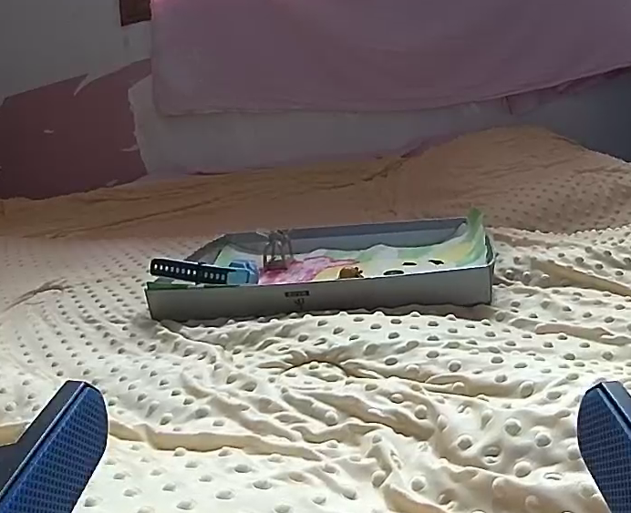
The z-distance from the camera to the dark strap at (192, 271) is 553 millimetres.
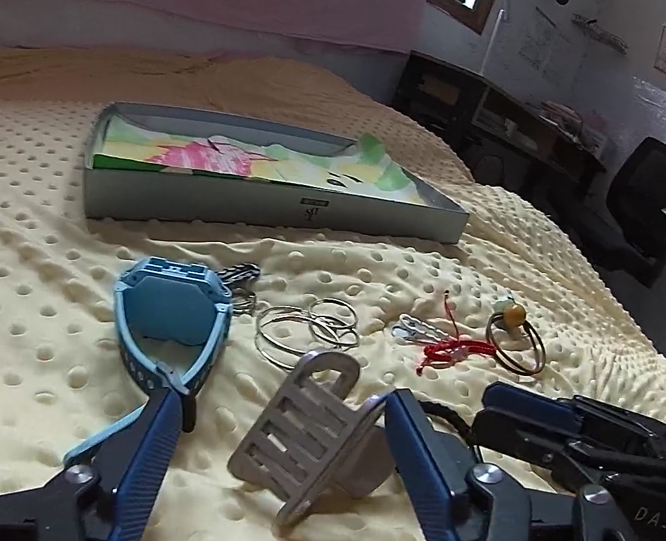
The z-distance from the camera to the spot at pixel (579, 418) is 176 millimetres.
